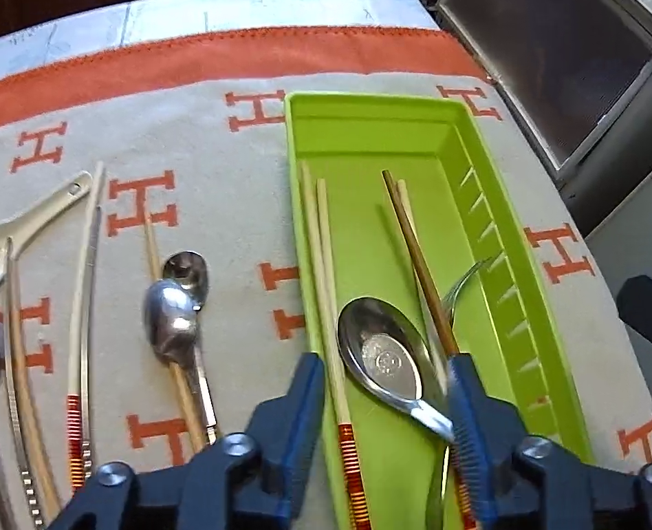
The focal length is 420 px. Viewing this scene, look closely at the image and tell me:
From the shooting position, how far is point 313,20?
14.61 inches

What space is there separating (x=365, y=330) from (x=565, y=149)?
574mm

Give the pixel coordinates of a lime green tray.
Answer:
[368, 124]

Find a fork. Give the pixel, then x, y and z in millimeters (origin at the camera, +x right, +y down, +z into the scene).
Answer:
(468,276), at (80, 7, 229)

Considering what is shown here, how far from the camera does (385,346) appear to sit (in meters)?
0.210

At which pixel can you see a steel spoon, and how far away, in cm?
[382,352], 20.8 cm

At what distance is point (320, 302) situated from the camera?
217mm

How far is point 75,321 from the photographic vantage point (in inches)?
8.02

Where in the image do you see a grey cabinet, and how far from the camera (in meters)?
[553, 21], 0.549 meters

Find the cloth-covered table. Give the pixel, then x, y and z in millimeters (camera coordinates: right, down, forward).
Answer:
(176, 69), at (-128, -158, 308)

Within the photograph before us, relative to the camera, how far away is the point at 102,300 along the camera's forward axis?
8.38 inches

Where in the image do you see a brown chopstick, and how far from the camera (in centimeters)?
(416, 255), 22.9 centimeters

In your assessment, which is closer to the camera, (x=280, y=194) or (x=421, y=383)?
(x=421, y=383)

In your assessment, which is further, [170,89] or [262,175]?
[170,89]

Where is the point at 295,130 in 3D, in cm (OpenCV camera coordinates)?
(-2.0, -8.3, 25.4)

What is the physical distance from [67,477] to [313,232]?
0.635ft

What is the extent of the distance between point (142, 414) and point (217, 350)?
2.04 inches

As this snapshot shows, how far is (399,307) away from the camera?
22.7cm

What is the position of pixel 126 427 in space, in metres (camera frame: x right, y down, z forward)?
(-0.101, 0.080, 0.184)

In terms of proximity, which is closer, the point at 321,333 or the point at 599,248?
the point at 321,333

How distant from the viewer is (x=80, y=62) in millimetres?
308

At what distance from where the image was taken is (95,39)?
0.333 metres

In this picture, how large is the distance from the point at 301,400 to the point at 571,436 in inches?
5.68
